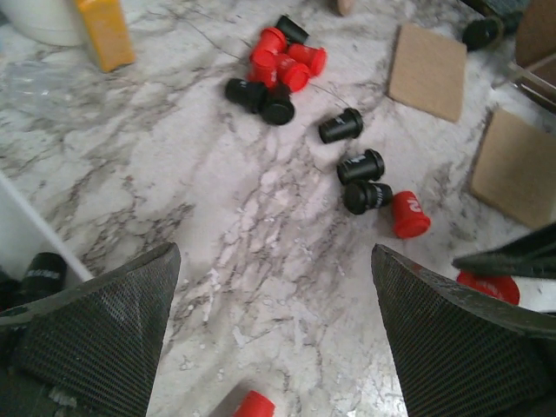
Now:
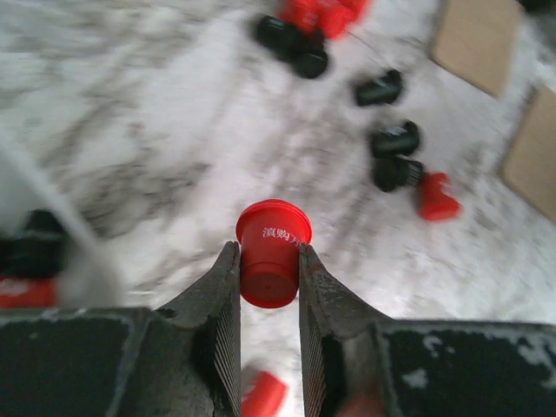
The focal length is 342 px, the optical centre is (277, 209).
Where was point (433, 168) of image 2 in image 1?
[400, 189]
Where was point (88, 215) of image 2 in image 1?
[85, 257]
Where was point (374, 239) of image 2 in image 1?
[351, 259]
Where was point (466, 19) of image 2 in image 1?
[415, 61]
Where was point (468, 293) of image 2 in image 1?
hidden
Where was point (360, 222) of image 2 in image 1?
[336, 244]
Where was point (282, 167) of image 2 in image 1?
[258, 201]
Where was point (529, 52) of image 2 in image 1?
[480, 82]
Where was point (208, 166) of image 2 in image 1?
[192, 206]
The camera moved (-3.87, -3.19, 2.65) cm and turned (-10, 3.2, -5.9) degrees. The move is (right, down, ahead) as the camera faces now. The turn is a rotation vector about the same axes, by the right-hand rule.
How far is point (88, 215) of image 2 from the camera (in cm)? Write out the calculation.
Same point in image 1: (85, 257)
Lens distortion: small
Without the rotation = (85, 257) rotated by (10, -3.2, 5.9) degrees = (59, 176)
Shift in y = 176 - 215 = -39 px
Pixels from centre = 176 - 209 = -33 px
Depth = (focal length * move down - pixels from centre * move ahead) / shift = (342 * (-3.19) - (-33) * 2.65) / (-39) = (-1090.98 - (-87.45)) / (-39) = -1003.53 / (-39) = 25.7 cm
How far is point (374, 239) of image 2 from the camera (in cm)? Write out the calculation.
Same point in image 1: (351, 259)
Lens distortion: small
Without the rotation = (351, 259) rotated by (10, -3.2, 5.9) degrees = (328, 205)
Shift in x = 328 - 374 = -46 px
Pixels from centre = 328 - 277 = 51 px
Depth = (focal length * move right - pixels from centre * move ahead) / shift = (342 * (-3.87) - 51 * 2.65) / (-46) = (-1323.54 - 135.15) / (-46) = -1458.69 / (-46) = 31.7 cm
